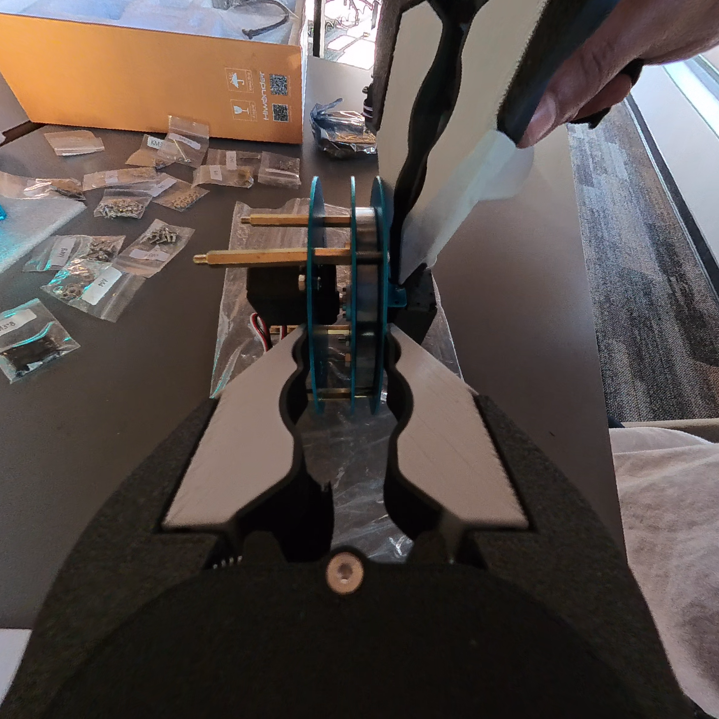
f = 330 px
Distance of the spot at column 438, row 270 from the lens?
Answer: Around 11.8in.
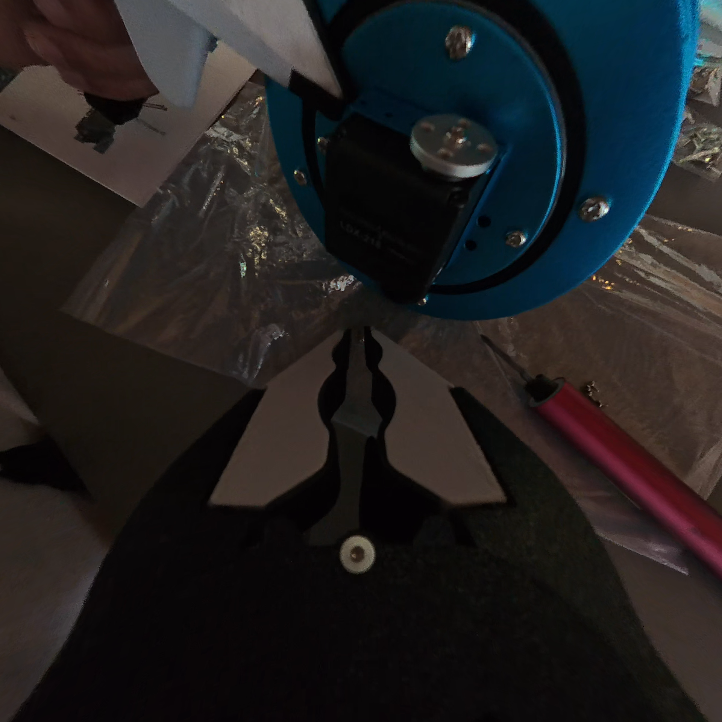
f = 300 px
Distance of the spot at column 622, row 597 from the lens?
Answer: Around 2.0in.
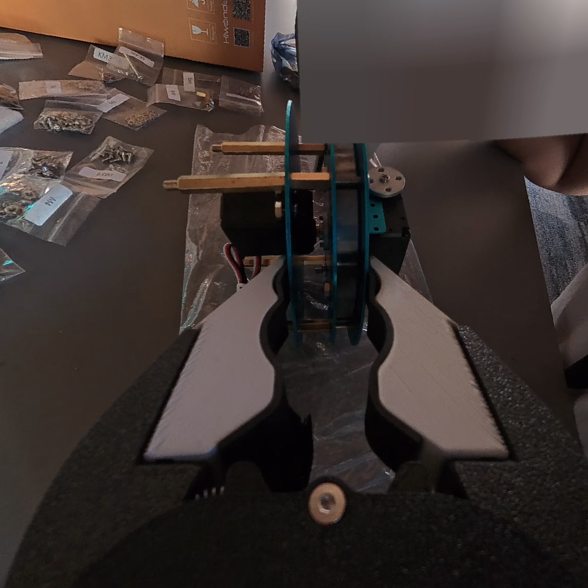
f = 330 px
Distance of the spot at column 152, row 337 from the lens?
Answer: Around 7.7in.
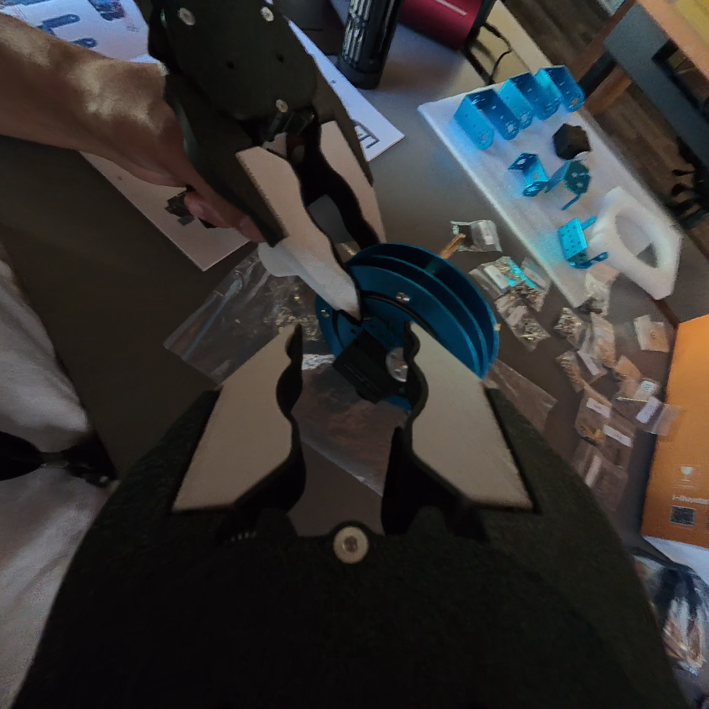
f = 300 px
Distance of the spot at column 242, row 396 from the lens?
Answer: Around 3.5in.
